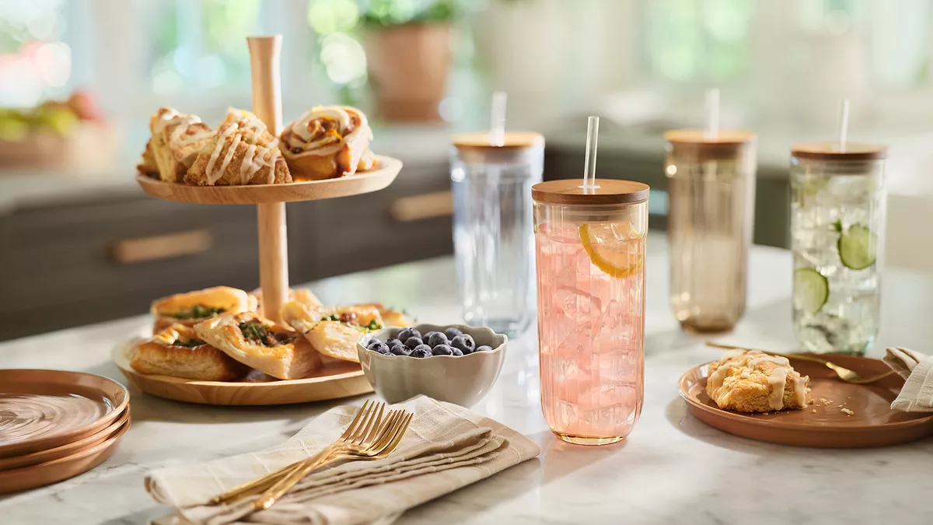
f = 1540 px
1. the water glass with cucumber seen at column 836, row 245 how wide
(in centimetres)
7.2
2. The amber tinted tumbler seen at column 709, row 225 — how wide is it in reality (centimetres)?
7.5
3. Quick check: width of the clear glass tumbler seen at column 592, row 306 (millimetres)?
74
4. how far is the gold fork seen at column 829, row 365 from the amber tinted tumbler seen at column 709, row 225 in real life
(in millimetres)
208
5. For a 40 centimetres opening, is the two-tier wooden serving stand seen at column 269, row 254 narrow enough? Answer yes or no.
Yes
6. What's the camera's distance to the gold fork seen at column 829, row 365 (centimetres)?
121.5
